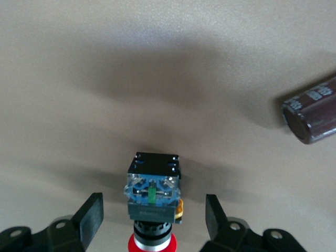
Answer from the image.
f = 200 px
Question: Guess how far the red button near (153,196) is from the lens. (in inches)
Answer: Maybe 5.2 in.

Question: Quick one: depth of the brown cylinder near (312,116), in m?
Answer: The camera is 0.112 m from the brown cylinder near (312,116).

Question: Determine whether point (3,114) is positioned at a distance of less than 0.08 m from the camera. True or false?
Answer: false

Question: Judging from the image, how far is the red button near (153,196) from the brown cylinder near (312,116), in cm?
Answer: It comes to 10.6 cm.

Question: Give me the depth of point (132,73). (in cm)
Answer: The depth is 13.1 cm.

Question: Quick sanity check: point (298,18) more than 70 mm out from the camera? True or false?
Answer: true

